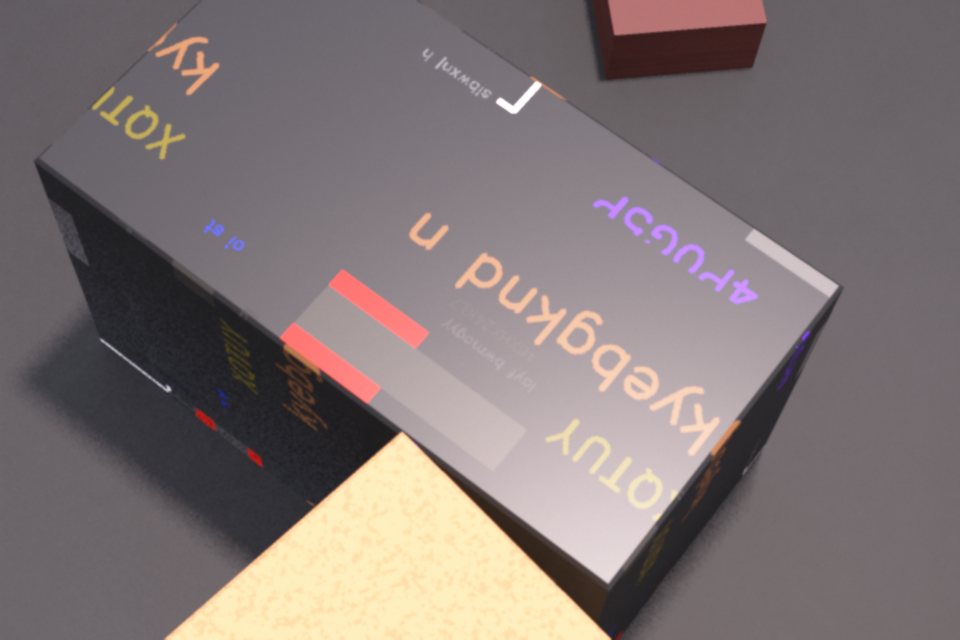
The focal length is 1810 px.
How far is the point at (353, 580) to the box at (432, 280) in mm? Roughly is fine.
Approx. 63mm
For this image, determine the depth of the box at (432, 280). Give it in mm. Roughly is fine.
Approx. 311mm
In this photo, does the point at (223, 54) lie less than 200mm from the point the shot was taken from? Answer yes or no.
No
